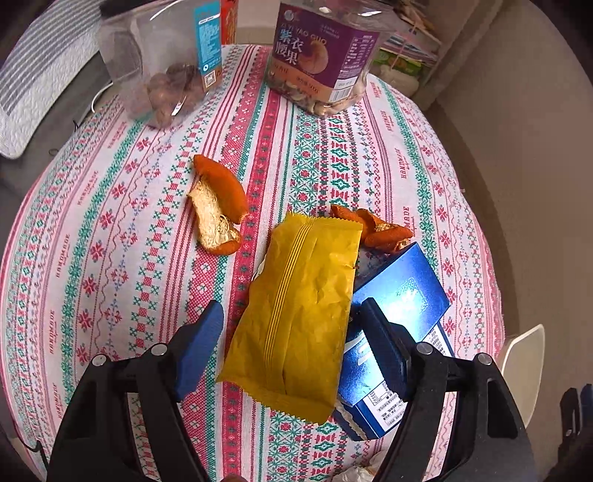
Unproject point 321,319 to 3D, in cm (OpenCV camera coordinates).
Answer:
(1.4, 3.6, 10.7)

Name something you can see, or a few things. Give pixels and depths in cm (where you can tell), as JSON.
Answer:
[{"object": "patterned tablecloth", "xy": [111, 241], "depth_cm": 13.9}, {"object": "blue carton", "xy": [407, 296], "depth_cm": 12.6}, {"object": "yellow snack wrapper", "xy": [296, 308], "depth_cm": 11.2}, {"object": "crumpled tissue", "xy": [355, 473]}]

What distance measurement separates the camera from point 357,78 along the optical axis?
0.588 feet

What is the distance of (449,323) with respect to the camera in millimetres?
165

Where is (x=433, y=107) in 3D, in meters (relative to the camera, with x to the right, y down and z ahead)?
(0.577, -0.560, 0.670)

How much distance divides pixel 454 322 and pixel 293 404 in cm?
17.2

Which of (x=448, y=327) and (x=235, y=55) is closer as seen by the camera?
(x=448, y=327)

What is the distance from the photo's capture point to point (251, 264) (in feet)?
0.51

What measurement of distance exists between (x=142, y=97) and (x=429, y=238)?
1.014ft

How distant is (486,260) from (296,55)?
1.011 ft

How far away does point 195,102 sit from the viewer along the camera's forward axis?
0.19 meters

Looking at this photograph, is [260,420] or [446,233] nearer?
[260,420]

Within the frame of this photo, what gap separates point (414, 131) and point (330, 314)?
0.26 m

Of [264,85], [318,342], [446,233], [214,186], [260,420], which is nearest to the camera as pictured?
[318,342]

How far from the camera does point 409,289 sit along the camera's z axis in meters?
0.13

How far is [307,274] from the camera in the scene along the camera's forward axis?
0.407ft

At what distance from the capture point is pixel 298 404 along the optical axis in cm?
8.7

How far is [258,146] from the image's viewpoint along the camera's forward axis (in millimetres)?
187
